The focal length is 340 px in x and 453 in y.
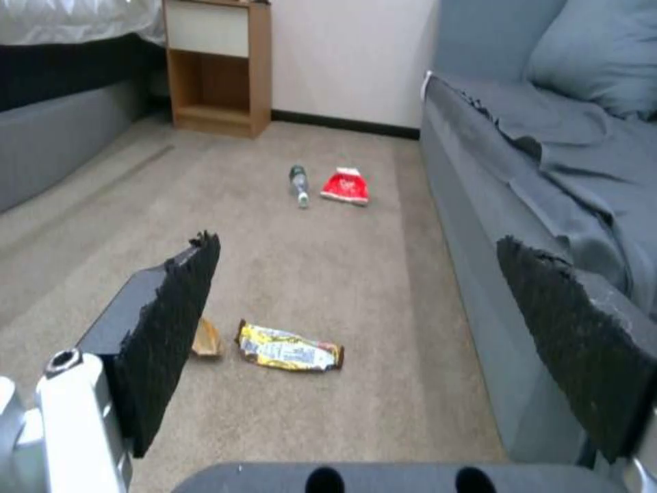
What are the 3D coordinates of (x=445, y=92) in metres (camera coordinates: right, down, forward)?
(0.361, -0.364, 1.034)

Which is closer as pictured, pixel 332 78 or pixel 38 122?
pixel 38 122

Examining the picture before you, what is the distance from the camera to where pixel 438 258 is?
0.913 meters

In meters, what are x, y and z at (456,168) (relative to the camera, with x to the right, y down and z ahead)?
(0.326, -0.154, 0.857)

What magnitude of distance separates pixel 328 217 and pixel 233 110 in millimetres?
851

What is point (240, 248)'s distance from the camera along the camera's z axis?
2.848 feet

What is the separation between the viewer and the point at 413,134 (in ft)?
5.796

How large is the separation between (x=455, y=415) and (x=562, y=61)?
1.089m

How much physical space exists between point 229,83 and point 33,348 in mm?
1411

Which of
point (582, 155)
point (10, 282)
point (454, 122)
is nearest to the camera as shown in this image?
point (582, 155)

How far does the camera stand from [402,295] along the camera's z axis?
30.72 inches

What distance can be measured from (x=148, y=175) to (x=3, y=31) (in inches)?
16.94

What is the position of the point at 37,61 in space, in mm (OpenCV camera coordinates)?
(-860, -409, 971)

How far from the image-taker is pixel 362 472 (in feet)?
0.155

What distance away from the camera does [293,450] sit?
0.486 meters

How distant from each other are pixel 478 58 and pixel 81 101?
1.539 metres

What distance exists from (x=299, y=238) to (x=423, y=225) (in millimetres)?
403

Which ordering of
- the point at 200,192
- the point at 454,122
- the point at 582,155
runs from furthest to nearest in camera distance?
1. the point at 200,192
2. the point at 454,122
3. the point at 582,155

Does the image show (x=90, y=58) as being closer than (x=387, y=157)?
Yes

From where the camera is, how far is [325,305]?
2.391 ft

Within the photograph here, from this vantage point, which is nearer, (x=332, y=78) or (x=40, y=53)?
(x=40, y=53)

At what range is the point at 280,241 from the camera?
0.913m

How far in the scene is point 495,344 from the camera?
0.569 metres
